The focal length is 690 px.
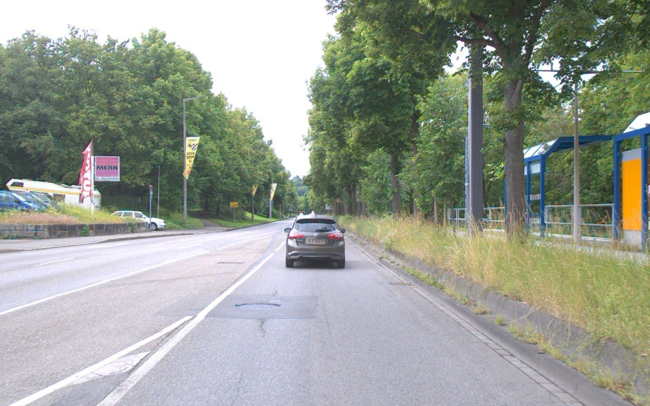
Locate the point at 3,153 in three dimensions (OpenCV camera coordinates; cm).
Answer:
(-2652, -392, 5734)

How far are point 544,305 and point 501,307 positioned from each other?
1.52 metres

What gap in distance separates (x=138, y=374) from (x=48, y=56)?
61.8m

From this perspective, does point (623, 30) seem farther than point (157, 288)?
No

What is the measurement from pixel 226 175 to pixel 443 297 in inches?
2727

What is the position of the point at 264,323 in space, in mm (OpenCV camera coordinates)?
(-869, 1650, 9879)

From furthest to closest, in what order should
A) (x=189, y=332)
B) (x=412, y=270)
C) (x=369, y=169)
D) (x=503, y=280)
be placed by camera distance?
(x=369, y=169), (x=412, y=270), (x=503, y=280), (x=189, y=332)

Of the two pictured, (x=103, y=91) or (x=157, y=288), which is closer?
(x=157, y=288)

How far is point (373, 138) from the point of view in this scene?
37344 millimetres

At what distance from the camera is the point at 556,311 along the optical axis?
8.22 metres

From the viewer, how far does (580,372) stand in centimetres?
627

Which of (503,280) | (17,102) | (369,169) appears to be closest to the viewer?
(503,280)

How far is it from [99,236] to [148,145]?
22.9 meters

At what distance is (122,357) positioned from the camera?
7.31 metres

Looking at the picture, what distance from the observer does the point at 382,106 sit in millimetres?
30153

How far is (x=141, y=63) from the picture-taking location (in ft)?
206

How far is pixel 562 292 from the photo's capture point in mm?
7809

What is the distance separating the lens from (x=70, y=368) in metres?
6.76

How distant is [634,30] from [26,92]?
57459 mm

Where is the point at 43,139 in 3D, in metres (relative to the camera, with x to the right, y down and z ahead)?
(-22.86, -4.91, 56.45)

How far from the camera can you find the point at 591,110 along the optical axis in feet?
141

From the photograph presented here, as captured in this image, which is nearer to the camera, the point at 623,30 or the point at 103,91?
the point at 623,30

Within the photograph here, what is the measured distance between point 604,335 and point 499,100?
39.9 feet
